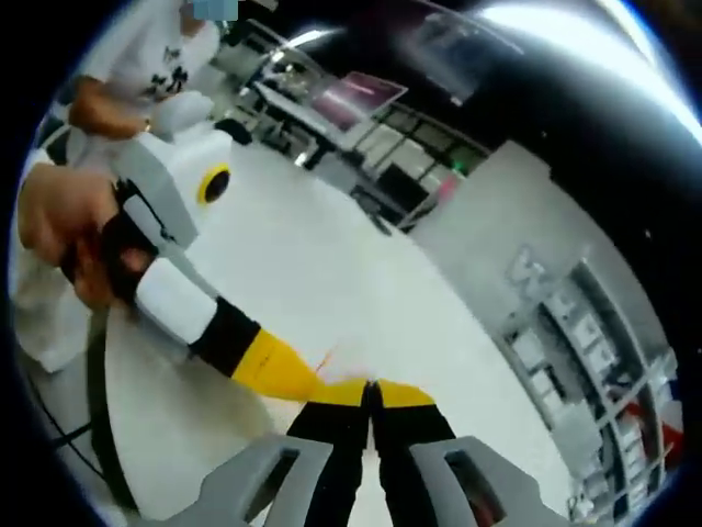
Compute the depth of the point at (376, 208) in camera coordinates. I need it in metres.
2.570 metres.
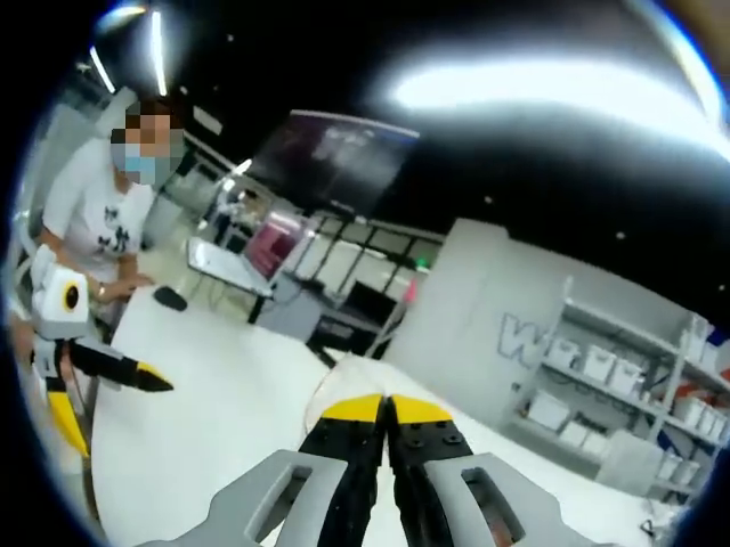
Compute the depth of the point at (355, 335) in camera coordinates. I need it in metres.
2.716 metres.
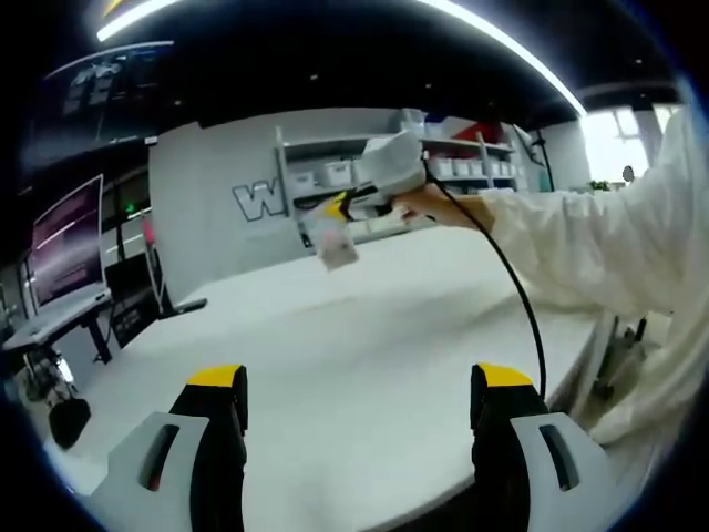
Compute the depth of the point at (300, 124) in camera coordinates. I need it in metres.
2.700 metres.
